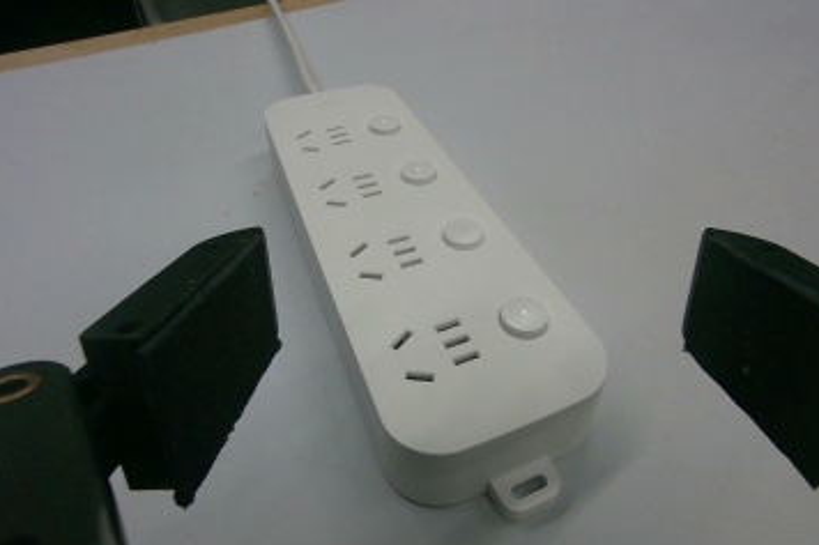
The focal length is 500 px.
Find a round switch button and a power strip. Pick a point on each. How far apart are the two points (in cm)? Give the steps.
Round switch button: pixel (523, 311), depth ≈ 15.1 cm
Power strip: pixel (475, 355), depth ≈ 14.2 cm
Offset across the image ≈ 1.9 cm
Depth offset = 15.1 - 14.2 = 0.9 cm
Straight-line distance = √(offset across the image² + depth offset²) = √(1.9² + 0.9²) = 2.1 cm
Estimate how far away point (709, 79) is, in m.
0.353
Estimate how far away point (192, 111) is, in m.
0.308
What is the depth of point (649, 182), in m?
0.259
